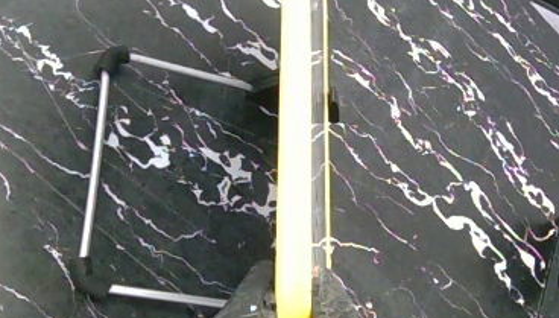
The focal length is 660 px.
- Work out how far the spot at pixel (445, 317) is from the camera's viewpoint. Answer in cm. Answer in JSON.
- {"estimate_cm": 47.3}
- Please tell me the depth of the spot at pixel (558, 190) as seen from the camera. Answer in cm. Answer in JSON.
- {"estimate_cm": 63.4}
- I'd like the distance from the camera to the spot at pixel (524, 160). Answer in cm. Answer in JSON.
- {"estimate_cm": 62.5}
